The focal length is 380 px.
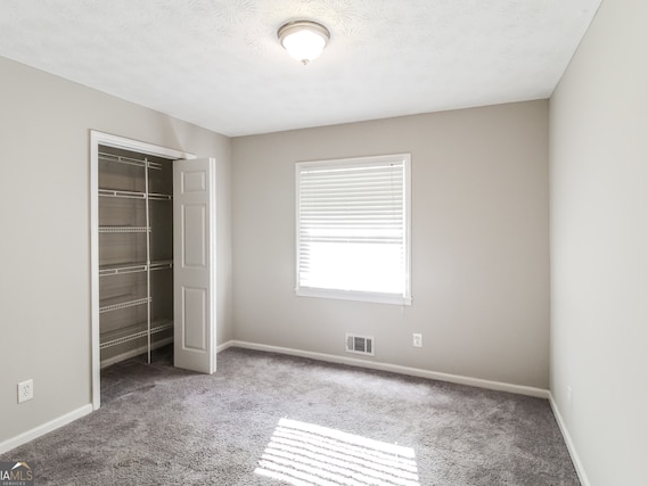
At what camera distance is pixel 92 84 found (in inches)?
113

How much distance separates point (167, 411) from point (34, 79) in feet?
8.37

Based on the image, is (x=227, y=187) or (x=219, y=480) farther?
(x=227, y=187)

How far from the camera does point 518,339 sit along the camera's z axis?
10.6 feet

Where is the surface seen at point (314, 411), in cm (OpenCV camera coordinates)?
(-7, 131, 295)

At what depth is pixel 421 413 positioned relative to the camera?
114 inches

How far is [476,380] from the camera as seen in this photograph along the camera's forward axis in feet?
11.1

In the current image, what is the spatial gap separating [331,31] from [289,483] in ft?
8.32

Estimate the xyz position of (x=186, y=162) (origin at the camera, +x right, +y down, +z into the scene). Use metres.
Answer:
(-1.36, -0.80, 3.73)

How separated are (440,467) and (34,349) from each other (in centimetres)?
275

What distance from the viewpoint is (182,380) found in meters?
3.51

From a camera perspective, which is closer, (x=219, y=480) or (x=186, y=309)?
(x=219, y=480)

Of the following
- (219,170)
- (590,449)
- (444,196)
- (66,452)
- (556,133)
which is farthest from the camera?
(219,170)

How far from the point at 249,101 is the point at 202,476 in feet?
9.15

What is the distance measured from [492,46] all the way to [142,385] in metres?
3.79

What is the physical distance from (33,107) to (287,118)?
2.03 meters

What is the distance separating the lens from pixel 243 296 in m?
4.51

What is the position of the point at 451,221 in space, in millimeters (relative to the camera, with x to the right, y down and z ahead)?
(1167, -198, 3460)

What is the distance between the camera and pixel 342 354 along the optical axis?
3.98 metres

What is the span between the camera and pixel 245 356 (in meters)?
4.17

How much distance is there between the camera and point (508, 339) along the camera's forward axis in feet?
10.8

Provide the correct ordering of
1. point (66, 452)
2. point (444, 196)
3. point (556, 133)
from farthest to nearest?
point (444, 196)
point (556, 133)
point (66, 452)

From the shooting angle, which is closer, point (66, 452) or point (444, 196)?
point (66, 452)
